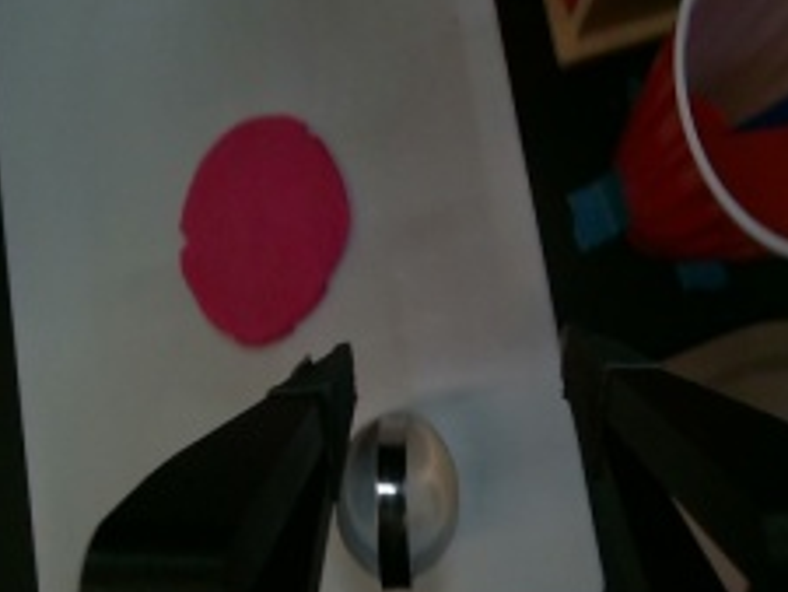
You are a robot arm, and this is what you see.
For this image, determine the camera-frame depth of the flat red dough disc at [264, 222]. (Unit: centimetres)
26.9 cm.
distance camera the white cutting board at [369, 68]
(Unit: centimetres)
27.7 cm.
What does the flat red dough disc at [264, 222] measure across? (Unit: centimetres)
8.1 cm.
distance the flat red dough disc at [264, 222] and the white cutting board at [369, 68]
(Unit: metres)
0.078 m.
